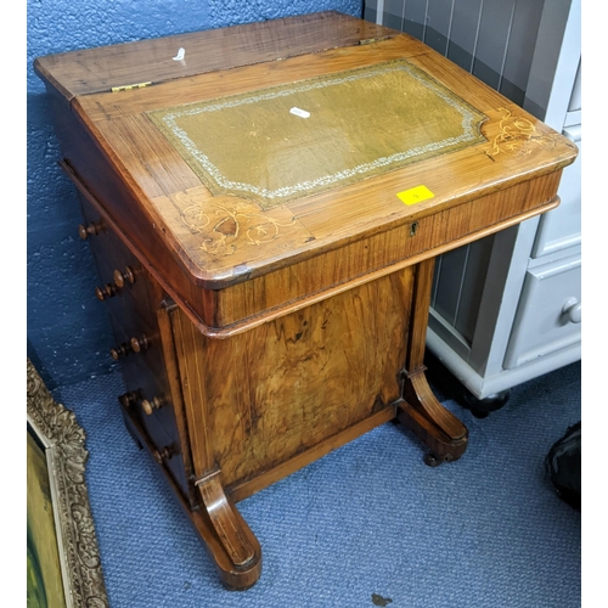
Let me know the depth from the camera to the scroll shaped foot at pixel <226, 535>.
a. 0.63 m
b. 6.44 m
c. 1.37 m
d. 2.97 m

c

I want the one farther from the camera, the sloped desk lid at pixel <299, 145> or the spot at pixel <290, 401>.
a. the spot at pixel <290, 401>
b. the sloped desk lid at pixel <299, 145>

a

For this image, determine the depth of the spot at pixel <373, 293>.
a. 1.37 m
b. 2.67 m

a

